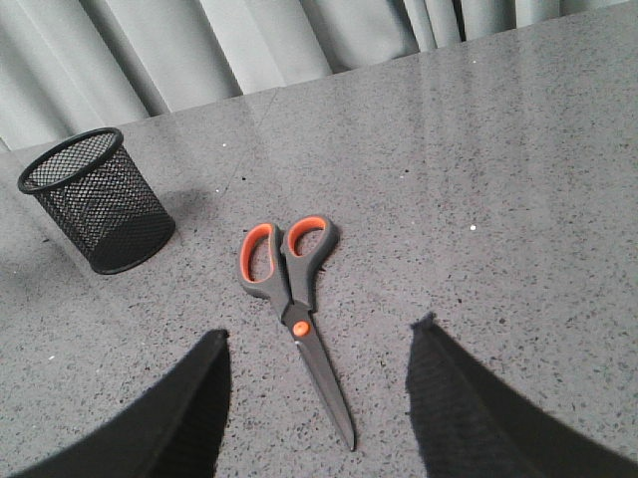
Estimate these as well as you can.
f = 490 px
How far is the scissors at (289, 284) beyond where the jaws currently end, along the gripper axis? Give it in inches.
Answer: 8.0
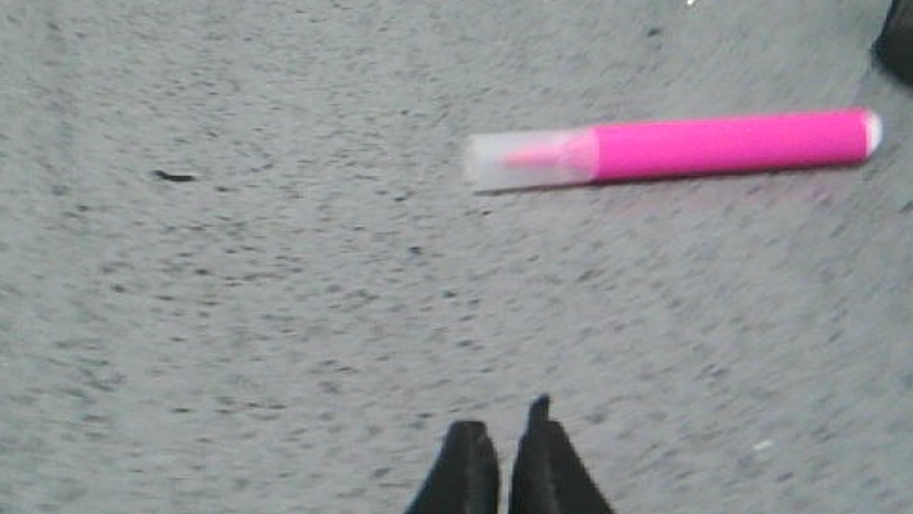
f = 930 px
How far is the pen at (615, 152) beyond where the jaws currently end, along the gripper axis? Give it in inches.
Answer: 5.9
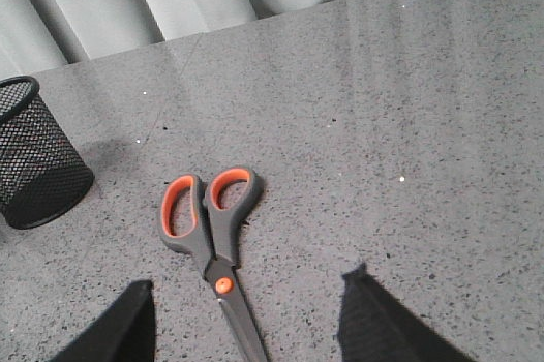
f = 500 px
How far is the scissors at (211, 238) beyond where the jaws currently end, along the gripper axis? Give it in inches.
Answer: 7.9
